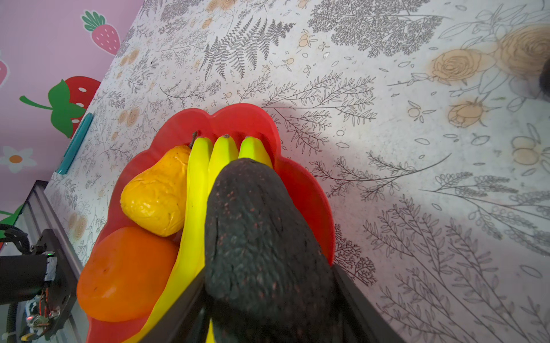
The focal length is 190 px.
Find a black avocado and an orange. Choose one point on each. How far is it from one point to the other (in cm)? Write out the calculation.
Black avocado: pixel (268, 275), depth ≈ 6.7 cm
Orange: pixel (127, 270), depth ≈ 15.5 cm
Offset across the image ≈ 12.4 cm
Depth offset = 15.5 - 6.7 = 8.8 cm
Straight-line distance = sqrt(offset across the image^2 + depth offset^2) = sqrt(12.4^2 + 8.8^2) = 15.2 cm
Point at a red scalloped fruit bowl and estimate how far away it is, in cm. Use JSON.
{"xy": [241, 120], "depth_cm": 16.9}
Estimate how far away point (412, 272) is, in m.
0.125
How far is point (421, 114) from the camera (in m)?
0.147
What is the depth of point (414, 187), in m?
0.136
